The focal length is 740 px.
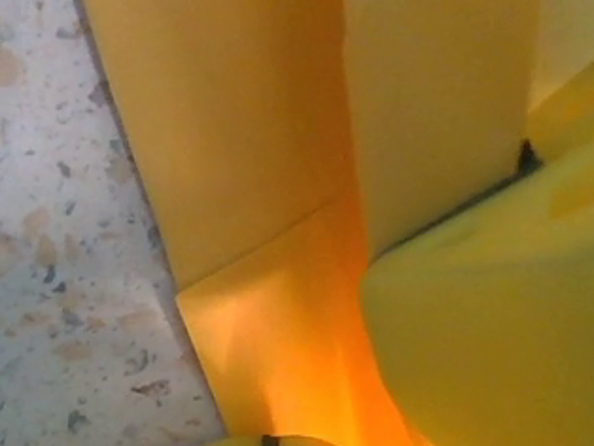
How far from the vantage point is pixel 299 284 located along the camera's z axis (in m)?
0.091

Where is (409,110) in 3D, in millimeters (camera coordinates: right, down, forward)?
(11, -11, 74)

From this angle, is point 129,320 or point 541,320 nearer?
point 541,320

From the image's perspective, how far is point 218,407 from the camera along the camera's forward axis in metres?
0.090

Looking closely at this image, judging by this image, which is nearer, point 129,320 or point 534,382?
point 534,382

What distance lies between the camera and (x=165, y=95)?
80 millimetres

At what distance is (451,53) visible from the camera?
0.241ft

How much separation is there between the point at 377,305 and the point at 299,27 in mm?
35

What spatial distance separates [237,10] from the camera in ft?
0.268

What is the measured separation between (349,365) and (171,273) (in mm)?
28

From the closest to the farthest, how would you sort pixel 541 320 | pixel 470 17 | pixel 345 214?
pixel 541 320, pixel 470 17, pixel 345 214

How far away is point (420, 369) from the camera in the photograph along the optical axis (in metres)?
0.067

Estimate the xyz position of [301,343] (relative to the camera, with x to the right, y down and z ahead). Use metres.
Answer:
(0.001, 0.015, 0.093)

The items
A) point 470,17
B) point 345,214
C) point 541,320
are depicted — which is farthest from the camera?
point 345,214

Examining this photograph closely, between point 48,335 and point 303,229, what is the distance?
0.106 feet

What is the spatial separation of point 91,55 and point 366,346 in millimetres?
51

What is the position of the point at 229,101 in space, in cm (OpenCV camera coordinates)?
(-0.8, -1.4, 8.3)

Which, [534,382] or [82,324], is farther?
[82,324]

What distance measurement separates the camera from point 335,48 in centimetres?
8.9

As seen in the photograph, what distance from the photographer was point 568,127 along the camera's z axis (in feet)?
0.238

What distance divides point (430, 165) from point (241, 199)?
0.074ft

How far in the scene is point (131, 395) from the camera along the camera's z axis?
85 millimetres
